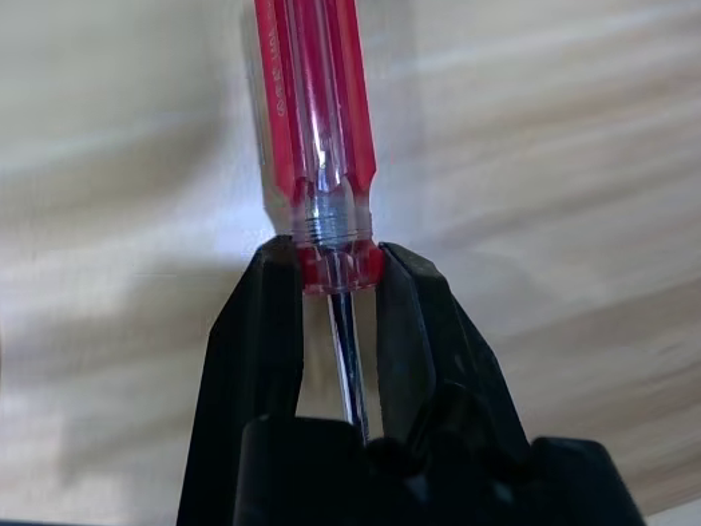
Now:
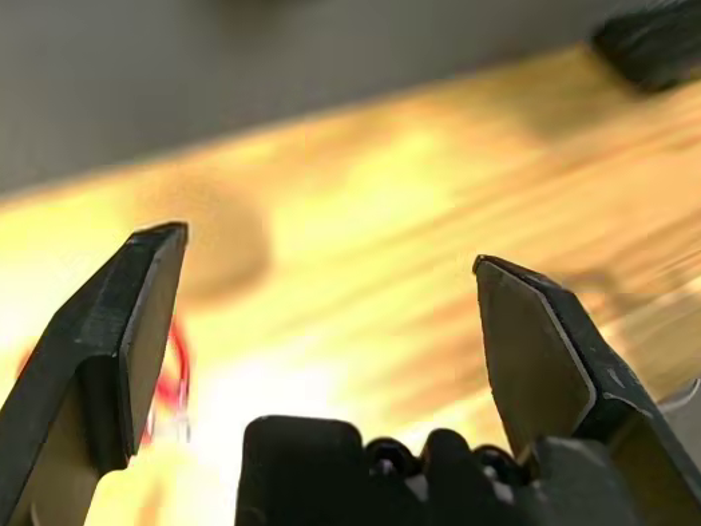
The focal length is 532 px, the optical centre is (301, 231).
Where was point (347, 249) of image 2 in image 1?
hidden
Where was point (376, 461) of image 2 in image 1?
on the gripper
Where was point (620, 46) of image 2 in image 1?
out of view
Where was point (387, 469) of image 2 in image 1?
on the gripper
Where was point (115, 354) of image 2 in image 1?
on the gripper
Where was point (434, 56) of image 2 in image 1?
out of view
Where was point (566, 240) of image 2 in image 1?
out of view
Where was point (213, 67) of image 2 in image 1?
out of view
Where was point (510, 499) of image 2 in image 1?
on the gripper
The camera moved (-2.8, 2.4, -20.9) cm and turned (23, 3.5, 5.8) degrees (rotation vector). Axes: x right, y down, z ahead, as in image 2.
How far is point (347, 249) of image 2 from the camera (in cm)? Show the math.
Match in image 1: hidden, so can't triangulate
Depth by eye ≈ 35.2 cm
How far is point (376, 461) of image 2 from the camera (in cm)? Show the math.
Match in image 1: it moves with the camera, so can't triangulate
Depth by eye ≈ 6.4 cm
